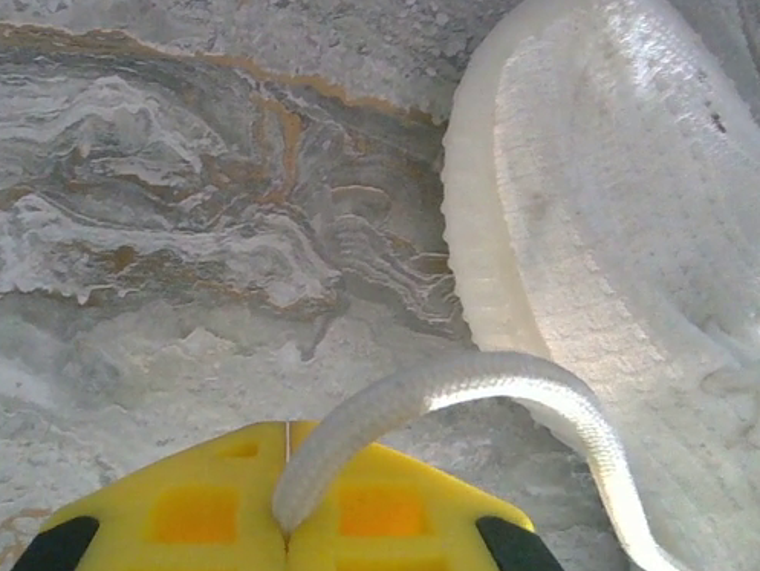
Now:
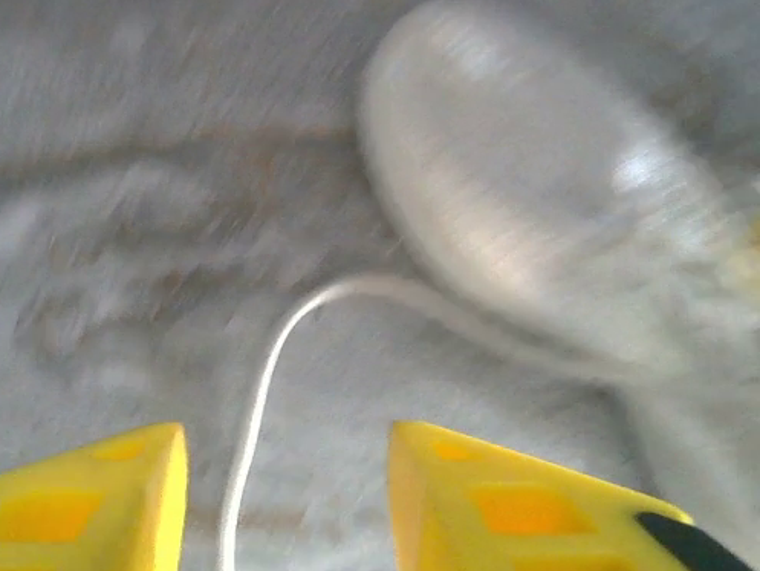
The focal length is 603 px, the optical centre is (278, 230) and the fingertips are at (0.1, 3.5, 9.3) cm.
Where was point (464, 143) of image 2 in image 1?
[587, 193]
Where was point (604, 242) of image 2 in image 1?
[730, 385]
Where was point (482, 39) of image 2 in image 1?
[667, 44]
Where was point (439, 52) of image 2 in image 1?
[612, 44]
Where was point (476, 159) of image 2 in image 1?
[596, 223]
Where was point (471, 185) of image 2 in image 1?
[582, 258]
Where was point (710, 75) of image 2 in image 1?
out of view
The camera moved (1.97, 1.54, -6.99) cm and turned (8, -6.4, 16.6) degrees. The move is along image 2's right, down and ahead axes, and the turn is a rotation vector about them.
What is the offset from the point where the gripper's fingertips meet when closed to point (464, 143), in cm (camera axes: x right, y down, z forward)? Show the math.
Match in image 1: (587, 193)
Lens distortion: small
Without the rotation = (587, 193) rotated by (-8, 6.4, -16.6) degrees = (660, 175)
Disparity in x = 660 - 464 = 196 px
Pixels from centre = 660 - 278 = 382 px
Depth = (focal length * move right - pixels from centre * move ahead) / disparity = (603 * 1.97 - 382 * (-6.99)) / 196 = (1187.91 - (-2670.18)) / 196 = 3858.09 / 196 = 19.7 cm
Right of the camera = (x - centre x) * depth / focal length = (464 - 278) * 19.7 / 603 = 6.1 cm
Down from the camera = (y - centre y) * depth / focal length = (143 - 230) * 19.7 / 603 = -2.8 cm
From the fingertips = (right, down, depth) - fingertips = (6.1, -2.8, 19.7) - (0.1, 3.5, 9.3) = (6.0, -6.3, 10.4) cm
Between the fingers? no
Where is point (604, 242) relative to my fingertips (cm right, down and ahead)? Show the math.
Match in image 1: (730, 385)
Lens distortion: small
Without the rotation = (730, 385) rotated by (-8, 6.4, -16.6) degrees = (906, 330)
Disparity in x = 906 - 604 = 302 px
Pixels from centre = 906 - 278 = 628 px
Depth = (focal length * move right - pixels from centre * move ahead) / disparity = (603 * 1.97 - 628 * (-6.99)) / 302 = (1187.91 - (-4389.72)) / 302 = 5577.63 / 302 = 18.5 cm
Right of the camera = (x - centre x) * depth / focal length = (604 - 278) * 18.5 / 603 = 10.0 cm
Down from the camera = (y - centre y) * depth / focal length = (242 - 230) * 18.5 / 603 = 0.4 cm
From the fingertips = (right, down, depth) - fingertips = (10.0, 0.4, 18.5) - (0.1, 3.5, 9.3) = (9.9, -3.1, 9.2) cm
Between the fingers? no
